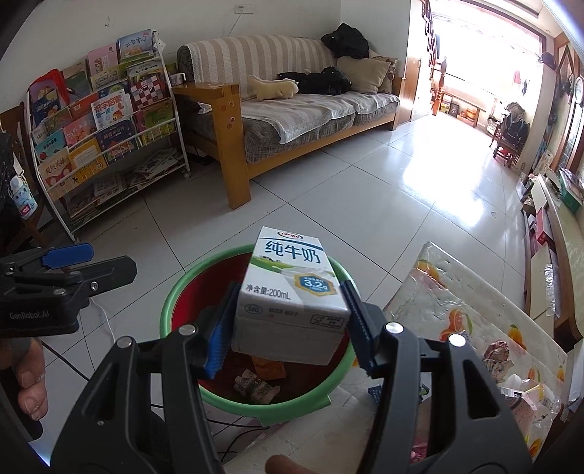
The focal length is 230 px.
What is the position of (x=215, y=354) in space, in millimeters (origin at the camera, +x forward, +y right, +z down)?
(70, -27, 46)

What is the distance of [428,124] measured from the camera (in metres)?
2.398

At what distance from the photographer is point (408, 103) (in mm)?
2015

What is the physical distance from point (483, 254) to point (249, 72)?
1.789 metres

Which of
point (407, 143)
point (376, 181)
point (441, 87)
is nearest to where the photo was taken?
point (376, 181)

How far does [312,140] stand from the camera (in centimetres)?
115.8

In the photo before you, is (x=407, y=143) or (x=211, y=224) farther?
(x=407, y=143)

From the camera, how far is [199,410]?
0.040 meters

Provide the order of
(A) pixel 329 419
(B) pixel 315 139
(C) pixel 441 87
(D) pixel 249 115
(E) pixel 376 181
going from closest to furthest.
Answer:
(A) pixel 329 419 → (D) pixel 249 115 → (B) pixel 315 139 → (E) pixel 376 181 → (C) pixel 441 87

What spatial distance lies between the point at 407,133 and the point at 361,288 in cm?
196.6

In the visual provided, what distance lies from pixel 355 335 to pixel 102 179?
5.468 ft

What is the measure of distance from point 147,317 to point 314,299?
0.850 m

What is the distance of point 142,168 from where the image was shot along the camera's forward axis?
117.2 cm

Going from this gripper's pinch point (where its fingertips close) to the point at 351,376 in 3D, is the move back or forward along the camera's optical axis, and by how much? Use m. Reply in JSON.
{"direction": "forward", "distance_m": 0.088}

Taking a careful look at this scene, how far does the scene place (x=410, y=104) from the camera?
2.059 metres

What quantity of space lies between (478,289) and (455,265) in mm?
68

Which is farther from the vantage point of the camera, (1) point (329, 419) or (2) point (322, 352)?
(1) point (329, 419)

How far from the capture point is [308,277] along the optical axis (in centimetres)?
11.5

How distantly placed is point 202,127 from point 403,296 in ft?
4.110

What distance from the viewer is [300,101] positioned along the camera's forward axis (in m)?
1.203

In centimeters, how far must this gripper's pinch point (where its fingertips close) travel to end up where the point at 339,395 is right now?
18.0

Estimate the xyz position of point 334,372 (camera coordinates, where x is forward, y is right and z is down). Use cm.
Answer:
(18.5, 4.3, 14.1)

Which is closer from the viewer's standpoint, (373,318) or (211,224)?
(373,318)

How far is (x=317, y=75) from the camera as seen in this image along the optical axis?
4.440 ft

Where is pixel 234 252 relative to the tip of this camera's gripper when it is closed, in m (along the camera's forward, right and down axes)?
(0.201, -0.086, -0.001)

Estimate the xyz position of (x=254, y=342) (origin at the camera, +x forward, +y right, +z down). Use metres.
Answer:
(0.096, -0.017, 0.054)

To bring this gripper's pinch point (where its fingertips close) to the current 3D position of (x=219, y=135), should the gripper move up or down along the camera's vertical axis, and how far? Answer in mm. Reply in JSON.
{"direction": "up", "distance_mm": 405}
